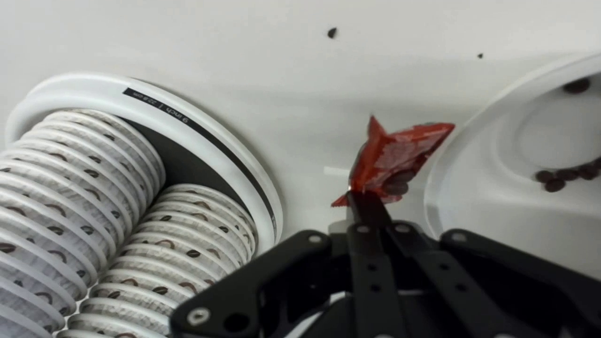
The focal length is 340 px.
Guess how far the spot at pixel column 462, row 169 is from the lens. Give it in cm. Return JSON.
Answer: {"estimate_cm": 22.4}
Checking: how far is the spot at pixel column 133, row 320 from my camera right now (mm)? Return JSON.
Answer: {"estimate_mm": 193}
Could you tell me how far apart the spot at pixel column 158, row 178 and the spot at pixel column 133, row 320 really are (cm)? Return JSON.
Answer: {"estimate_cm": 10.3}
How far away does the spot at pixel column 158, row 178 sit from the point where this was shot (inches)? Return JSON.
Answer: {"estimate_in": 10.2}
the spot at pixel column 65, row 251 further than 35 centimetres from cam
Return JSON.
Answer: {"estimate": false}
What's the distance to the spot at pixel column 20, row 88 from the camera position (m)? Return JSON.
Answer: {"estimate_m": 0.272}
